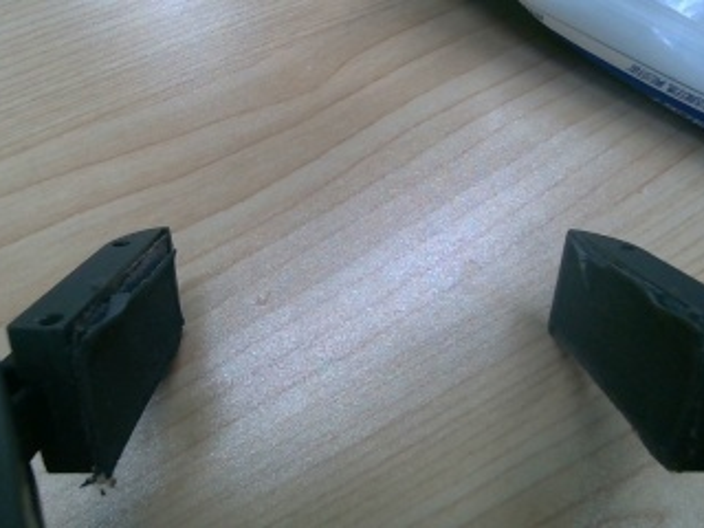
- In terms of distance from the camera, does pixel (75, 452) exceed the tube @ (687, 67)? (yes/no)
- no
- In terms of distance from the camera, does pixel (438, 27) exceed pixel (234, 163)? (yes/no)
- yes
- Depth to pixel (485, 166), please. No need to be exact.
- 12 centimeters
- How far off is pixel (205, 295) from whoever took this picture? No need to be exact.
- 11 centimeters
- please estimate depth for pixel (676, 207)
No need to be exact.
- 12 centimeters
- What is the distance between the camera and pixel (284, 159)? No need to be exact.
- 12 centimeters
